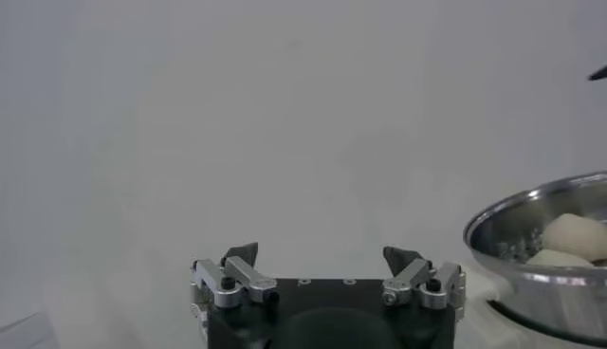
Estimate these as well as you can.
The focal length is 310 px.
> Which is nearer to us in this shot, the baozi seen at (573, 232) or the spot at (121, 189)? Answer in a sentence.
When the baozi seen at (573, 232) and the spot at (121, 189) are compared by distance to the camera, the closer is the baozi seen at (573, 232).
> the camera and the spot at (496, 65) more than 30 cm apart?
Yes.
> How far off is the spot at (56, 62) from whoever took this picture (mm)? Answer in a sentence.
From the lens, the spot at (56, 62) is about 648 mm away.
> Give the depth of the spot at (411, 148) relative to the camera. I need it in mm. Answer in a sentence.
The camera is separated from the spot at (411, 148) by 639 mm.
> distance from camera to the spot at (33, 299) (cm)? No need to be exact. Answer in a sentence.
The spot at (33, 299) lies at roughly 67 cm from the camera.
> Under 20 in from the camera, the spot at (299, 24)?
No.
